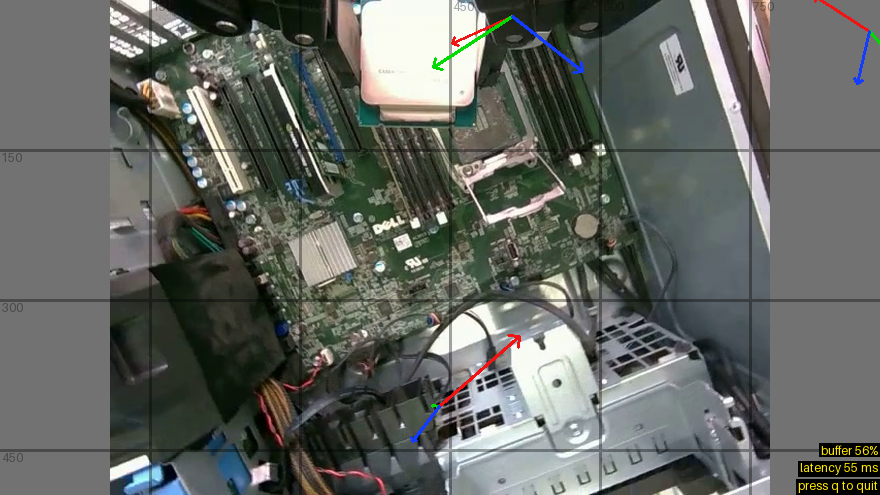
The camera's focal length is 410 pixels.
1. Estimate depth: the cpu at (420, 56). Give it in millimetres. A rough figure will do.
140
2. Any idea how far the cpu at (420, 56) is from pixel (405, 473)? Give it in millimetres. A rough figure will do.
261
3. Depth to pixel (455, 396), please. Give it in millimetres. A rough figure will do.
347
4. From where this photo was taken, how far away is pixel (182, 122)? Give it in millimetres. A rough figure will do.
326
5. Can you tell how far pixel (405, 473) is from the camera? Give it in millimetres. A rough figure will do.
277
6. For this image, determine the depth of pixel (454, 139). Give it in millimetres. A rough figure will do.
328
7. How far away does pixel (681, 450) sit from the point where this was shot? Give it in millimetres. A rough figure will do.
276
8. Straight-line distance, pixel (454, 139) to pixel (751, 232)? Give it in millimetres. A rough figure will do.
207
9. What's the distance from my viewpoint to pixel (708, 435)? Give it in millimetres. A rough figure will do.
248
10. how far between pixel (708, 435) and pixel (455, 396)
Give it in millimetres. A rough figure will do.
182
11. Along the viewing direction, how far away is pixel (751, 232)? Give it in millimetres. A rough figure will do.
211
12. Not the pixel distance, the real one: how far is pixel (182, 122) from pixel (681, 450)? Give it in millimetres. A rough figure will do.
445
